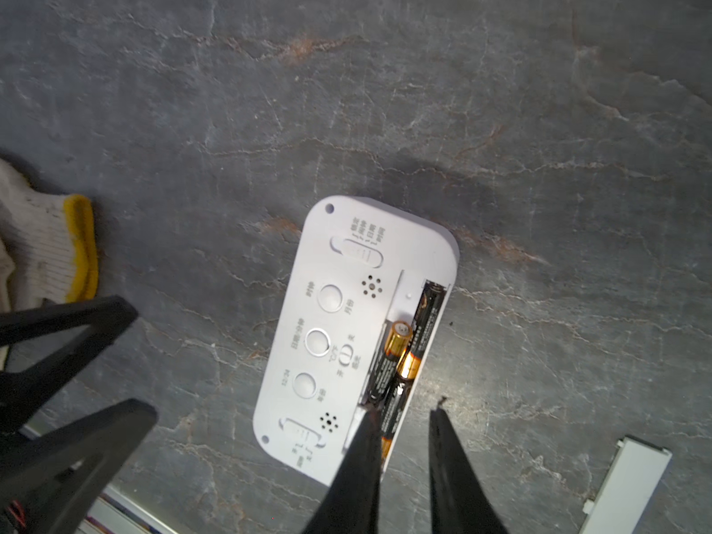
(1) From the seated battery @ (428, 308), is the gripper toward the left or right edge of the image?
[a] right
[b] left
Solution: b
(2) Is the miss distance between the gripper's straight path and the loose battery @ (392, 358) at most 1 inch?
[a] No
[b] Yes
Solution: b
